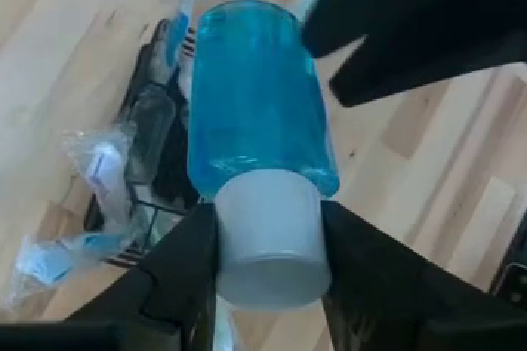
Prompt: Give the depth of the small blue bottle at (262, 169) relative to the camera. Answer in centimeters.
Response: 9.8 cm or so.

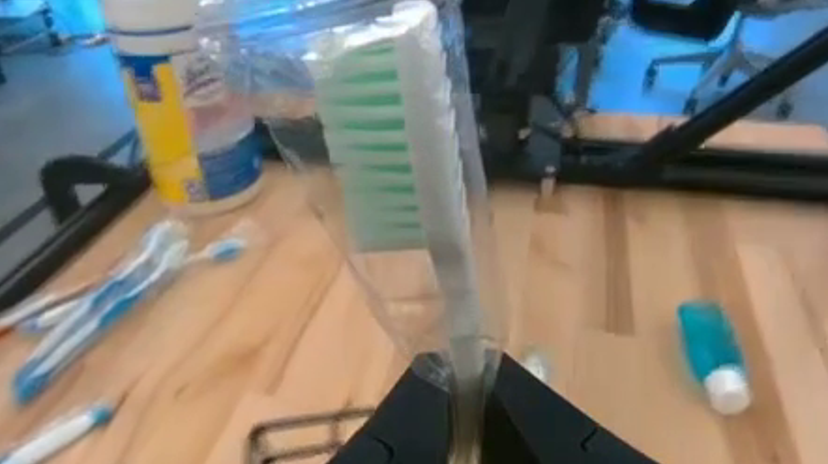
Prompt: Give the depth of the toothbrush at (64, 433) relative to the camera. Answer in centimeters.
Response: 38.6 cm or so.

